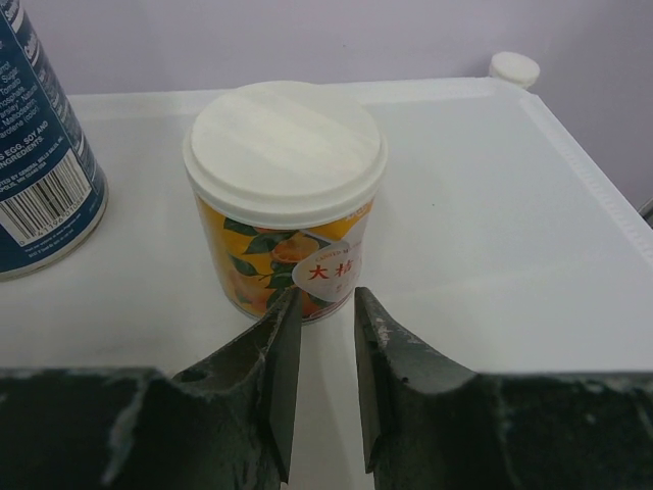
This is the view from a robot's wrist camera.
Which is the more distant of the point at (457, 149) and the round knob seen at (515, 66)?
round knob seen at (515, 66)
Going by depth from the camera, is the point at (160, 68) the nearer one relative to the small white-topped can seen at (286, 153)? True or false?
false
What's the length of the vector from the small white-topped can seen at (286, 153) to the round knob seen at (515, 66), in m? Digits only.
0.253
